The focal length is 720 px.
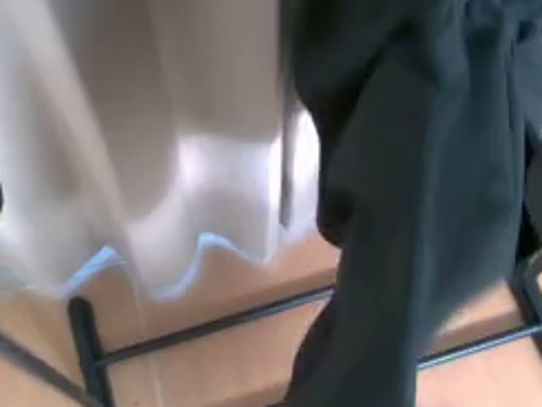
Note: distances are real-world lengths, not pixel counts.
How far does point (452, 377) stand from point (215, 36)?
77.6cm

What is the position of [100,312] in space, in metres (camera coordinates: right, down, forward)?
(-0.315, 0.201, 1.314)

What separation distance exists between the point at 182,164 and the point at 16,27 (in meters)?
0.434

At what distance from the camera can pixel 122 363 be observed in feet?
4.176

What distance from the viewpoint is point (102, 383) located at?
1.245 metres

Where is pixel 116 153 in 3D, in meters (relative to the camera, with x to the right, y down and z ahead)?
(-0.188, -0.061, 0.863)

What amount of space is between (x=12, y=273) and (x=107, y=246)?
0.178 meters

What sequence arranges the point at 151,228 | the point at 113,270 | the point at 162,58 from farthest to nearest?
the point at 113,270 > the point at 151,228 > the point at 162,58

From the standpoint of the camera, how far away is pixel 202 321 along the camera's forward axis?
130.7 cm

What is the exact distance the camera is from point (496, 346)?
50.20 inches

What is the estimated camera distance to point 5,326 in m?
1.309

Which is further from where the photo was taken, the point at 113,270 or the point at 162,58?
the point at 113,270

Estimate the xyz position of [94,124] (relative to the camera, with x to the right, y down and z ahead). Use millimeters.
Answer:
(-197, -87, 789)

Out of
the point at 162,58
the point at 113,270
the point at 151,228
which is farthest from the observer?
the point at 113,270

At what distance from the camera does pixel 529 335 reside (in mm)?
1284

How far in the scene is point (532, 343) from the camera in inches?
50.59

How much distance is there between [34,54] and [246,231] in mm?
629

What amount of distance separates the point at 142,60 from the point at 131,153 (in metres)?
0.146

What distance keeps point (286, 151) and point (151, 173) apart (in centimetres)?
18.7

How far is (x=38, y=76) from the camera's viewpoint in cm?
73.6

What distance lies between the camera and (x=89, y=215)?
3.771 ft
